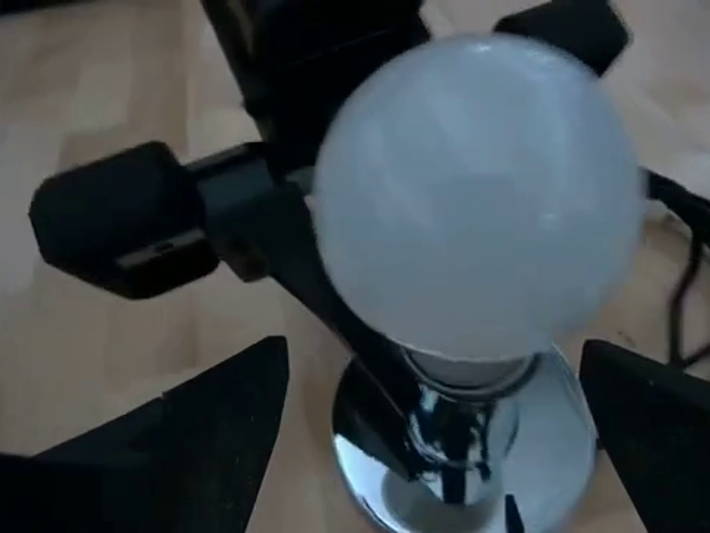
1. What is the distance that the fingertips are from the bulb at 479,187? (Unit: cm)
4.7 centimeters
